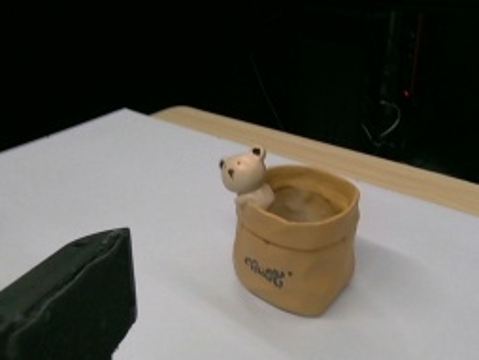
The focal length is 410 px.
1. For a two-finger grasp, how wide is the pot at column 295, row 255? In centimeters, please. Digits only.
7.6
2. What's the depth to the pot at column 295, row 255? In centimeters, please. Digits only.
24.4
